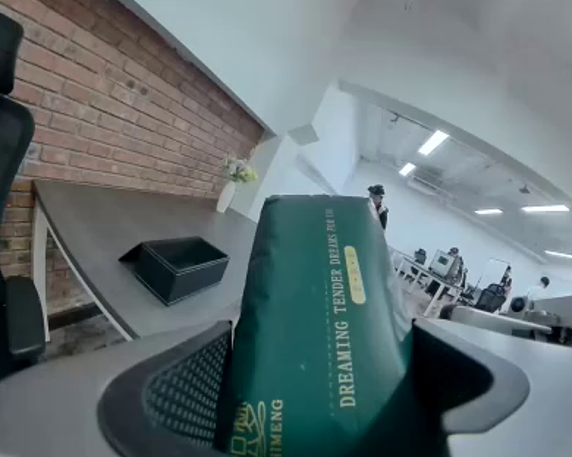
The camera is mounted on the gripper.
the green packet near column 317, row 320 vs the spot at column 418, row 103 closest	The green packet near column 317, row 320.
the spot at column 436, row 144 camera depth	2.8m.
the spot at column 478, row 195 → the spot at column 390, row 339 length	6.3m.
the spot at column 390, row 339 or the spot at column 417, row 93 farther away	The spot at column 417, row 93.
the spot at column 417, row 93 ↔ the spot at column 279, row 292 distance	2.0m.
lens-to-spot at column 279, row 292 distance	0.1m.
